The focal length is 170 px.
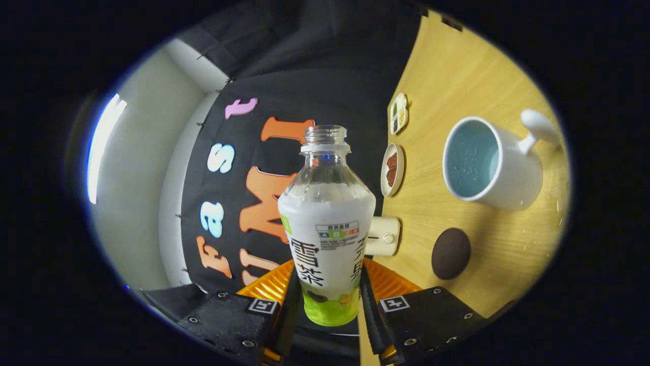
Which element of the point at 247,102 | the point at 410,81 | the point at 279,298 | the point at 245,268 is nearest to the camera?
the point at 279,298

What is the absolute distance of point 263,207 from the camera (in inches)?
28.93

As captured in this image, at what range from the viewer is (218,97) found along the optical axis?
103.7cm

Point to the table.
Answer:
(472, 70)

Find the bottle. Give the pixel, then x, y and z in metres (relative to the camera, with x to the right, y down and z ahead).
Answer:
[326,239], at (-0.002, 0.029, 0.081)

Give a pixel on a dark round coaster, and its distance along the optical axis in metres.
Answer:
[450, 253], 0.190 metres

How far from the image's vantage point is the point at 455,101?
19.9 centimetres

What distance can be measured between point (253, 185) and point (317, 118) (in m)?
0.503

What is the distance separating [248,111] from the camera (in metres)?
0.883

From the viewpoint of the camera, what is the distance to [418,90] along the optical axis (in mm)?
370

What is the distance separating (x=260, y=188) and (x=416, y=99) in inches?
30.35

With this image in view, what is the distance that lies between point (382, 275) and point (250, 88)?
56.97 inches

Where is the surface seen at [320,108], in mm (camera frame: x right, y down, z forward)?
(-53, -504, 800)

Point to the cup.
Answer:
[490, 162]

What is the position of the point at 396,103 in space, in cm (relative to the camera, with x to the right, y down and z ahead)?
(28.0, -41.0, 57.0)

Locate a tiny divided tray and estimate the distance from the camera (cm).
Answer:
(398, 112), 55.2 cm

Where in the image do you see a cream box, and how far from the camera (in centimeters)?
[383, 236], 41.5 centimeters

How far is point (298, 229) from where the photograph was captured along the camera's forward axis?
8.2 cm

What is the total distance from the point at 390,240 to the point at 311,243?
0.389m

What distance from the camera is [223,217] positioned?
778 millimetres

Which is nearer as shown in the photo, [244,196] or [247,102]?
[244,196]

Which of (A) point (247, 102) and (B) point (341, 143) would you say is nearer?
(B) point (341, 143)

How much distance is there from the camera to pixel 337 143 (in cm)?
8.8
